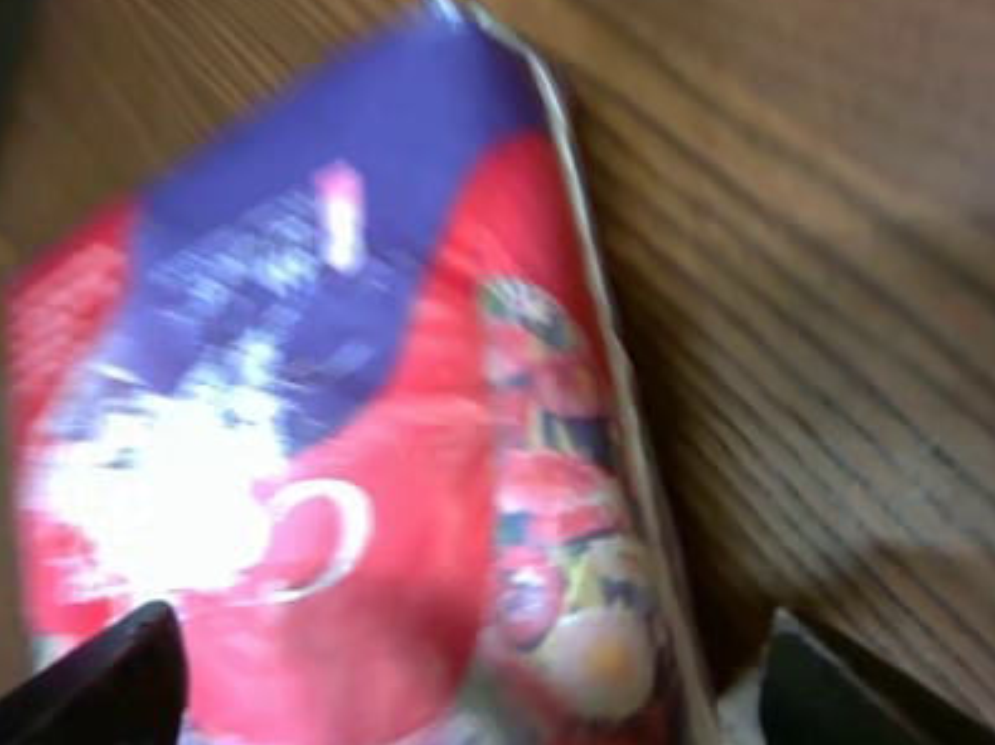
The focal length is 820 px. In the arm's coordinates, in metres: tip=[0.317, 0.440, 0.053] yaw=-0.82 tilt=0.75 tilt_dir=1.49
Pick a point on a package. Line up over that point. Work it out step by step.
Package: pixel (333, 464)
Where the gripper would land: (502, 635)
Offset right in the picture ≈ -0.023 m
Offset up in the picture ≈ 0.020 m
Picture right, in the arm's axes = (cos(yaw), sin(yaw)) = (cos(-0.82), sin(-0.82)) = (0.682, -0.731)
Picture up, in the arm's axes = (-sin(yaw), cos(yaw)) = (0.731, 0.682)
Move = offset right × picture right + offset up × picture up = -0.023 × (0.682, -0.731) + 0.020 × (0.731, 0.682) = (-0.001, 0.030) m
New position = tip + move = (0.317, 0.440) + (-0.001, 0.030) = (0.316, 0.470) m
Length of the move = √((-0.001)² + 0.030²) = 0.030 m
Lined up to begin with (within 0.02 m)? 0.030 ≥ 0.02, so no
